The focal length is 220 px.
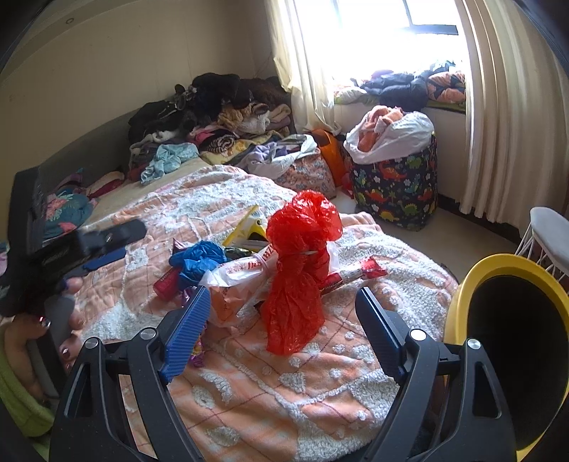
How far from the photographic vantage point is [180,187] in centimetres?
69.8

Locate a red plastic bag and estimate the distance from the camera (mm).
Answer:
[298,270], 198 mm

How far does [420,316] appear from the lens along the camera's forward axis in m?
0.192

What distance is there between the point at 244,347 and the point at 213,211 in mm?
329

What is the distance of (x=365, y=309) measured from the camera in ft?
0.339

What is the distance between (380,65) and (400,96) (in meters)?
0.631

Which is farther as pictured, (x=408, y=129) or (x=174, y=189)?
(x=408, y=129)

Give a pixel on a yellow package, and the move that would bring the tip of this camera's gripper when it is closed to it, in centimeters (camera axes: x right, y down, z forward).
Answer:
[249,231], offset (-5.1, -3.8, 19.0)

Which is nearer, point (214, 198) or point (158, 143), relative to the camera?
point (214, 198)

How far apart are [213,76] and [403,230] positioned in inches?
73.13

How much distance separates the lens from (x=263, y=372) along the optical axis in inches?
6.73

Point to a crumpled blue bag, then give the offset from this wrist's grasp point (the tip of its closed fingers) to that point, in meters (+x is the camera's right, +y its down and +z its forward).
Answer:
(198, 259), offset (-0.109, -0.001, 0.135)

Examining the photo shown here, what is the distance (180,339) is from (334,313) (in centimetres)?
17.4

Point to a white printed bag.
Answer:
(235, 281)

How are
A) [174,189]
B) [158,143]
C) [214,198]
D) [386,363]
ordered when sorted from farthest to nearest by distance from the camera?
[158,143], [174,189], [214,198], [386,363]

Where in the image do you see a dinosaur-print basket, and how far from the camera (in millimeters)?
[398, 181], 937 millimeters

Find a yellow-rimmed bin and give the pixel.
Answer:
(504, 337)

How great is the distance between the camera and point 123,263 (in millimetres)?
343

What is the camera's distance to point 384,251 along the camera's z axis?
278 millimetres

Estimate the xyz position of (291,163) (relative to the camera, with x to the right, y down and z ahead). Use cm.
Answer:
(5.2, -43.0, 131.8)

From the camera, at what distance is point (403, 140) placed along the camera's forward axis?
0.822 meters

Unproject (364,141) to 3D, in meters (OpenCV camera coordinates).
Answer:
(0.416, -0.466, 0.997)

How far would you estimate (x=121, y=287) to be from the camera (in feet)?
0.953
